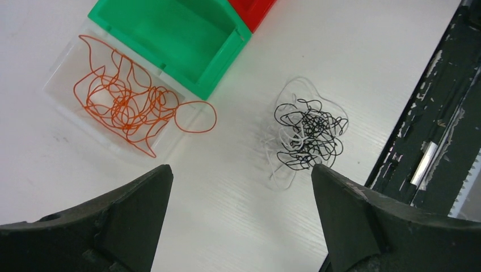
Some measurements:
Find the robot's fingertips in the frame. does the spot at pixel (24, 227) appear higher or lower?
lower

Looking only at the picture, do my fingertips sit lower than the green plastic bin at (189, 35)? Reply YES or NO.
YES

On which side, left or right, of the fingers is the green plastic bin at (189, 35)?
left

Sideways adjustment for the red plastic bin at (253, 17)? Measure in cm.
1.6 centimetres right

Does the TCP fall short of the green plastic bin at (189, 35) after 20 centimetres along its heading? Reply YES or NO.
YES

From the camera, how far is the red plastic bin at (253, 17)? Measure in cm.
about 34.4 centimetres

